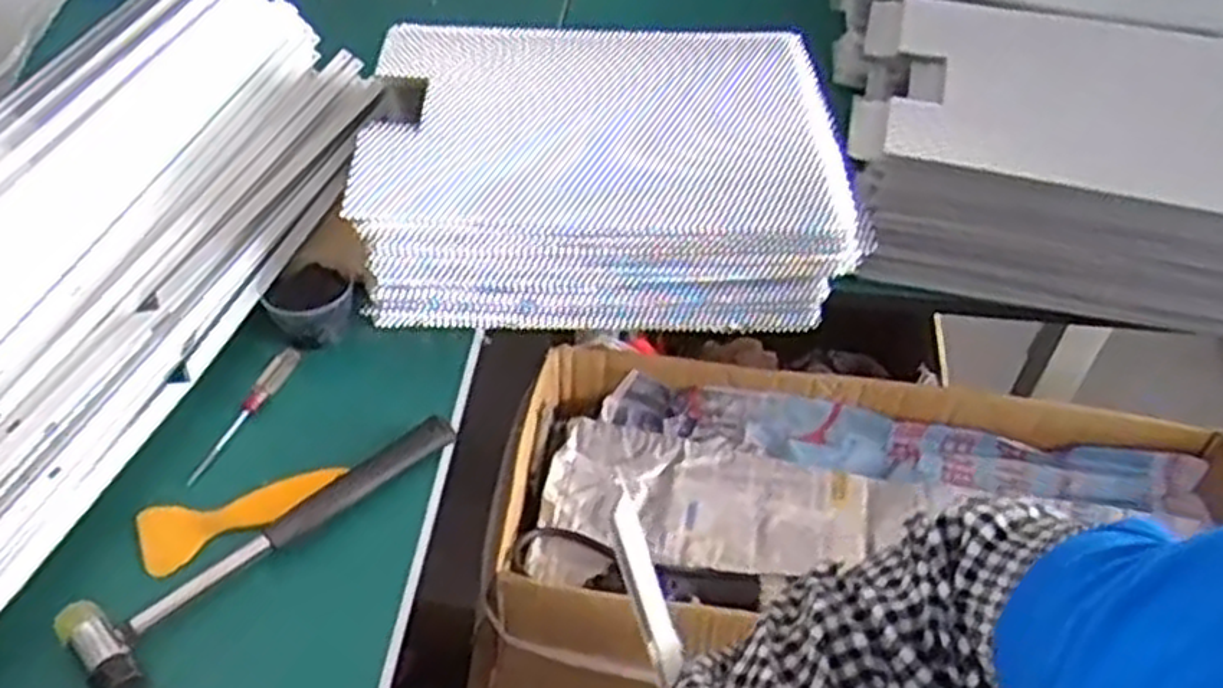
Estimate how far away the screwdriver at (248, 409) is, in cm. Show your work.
Edge pixels: (295, 348), (189, 485)
Real size across the view ≈ 11.8 cm
Apparent size = √((295 - 189)² + (485 - 348)²) = 173 px
Focal length ≈ 970 px
Depth = focal length × real size / apparent size = 970 × 11.8 / 173 = 66.2 cm
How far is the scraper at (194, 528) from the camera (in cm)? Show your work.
Edge pixels: (134, 519), (346, 472)
Real size across the view ≈ 13.5 cm
Apparent size = √((346 - 134)² + (519 - 472)²) = 217 px
Depth = focal length × real size / apparent size = 970 × 13.5 / 217 = 60.3 cm
